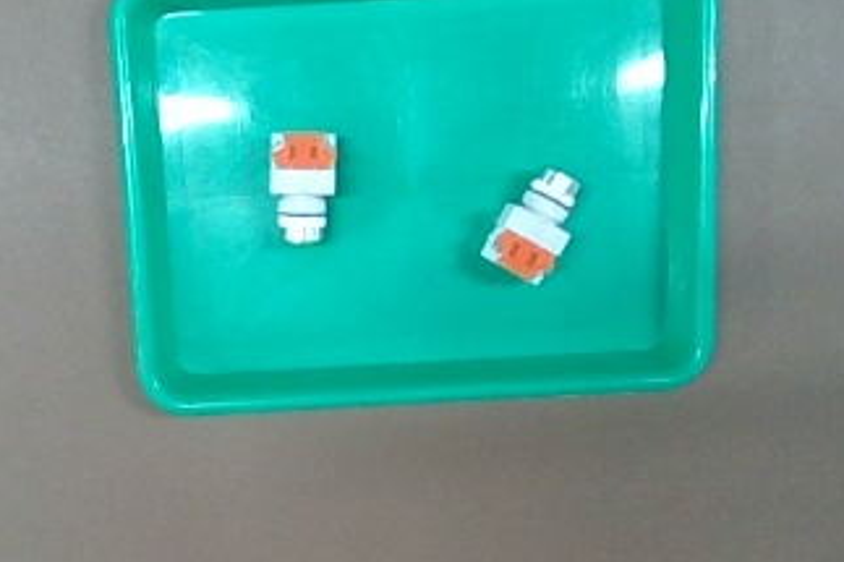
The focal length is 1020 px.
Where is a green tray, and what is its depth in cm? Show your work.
Pixel: (466, 71)
Edges: (125, 196), (715, 160)
Size in pixels = √((715 − 125)² + (196 − 160)²) = 591 px
Physical size ≈ 33.5 cm
Depth = focal length × physical size / size in pixels = 1020 × 33.5 / 591 = 57.8 cm
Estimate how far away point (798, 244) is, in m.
0.604
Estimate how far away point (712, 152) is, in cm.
57.0
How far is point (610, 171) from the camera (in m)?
0.597
